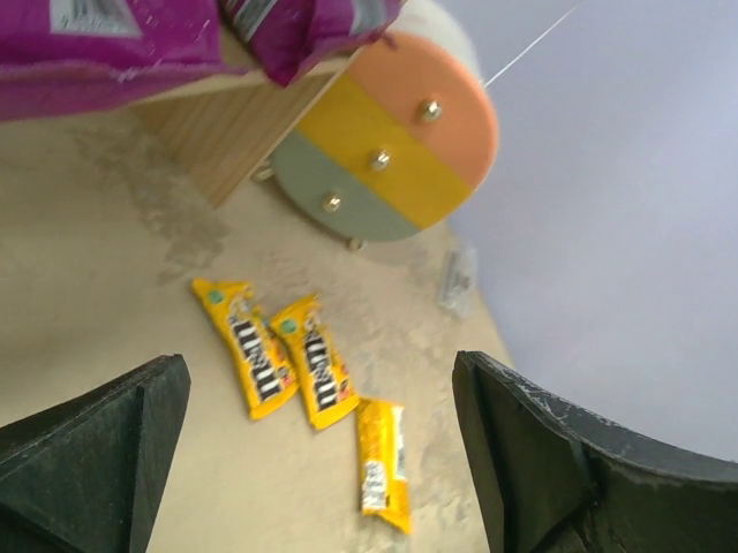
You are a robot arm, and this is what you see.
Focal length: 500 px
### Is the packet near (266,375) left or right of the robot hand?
left

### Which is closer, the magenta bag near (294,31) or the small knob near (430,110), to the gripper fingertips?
the magenta bag

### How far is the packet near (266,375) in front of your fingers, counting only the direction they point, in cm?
15.0 centimetres

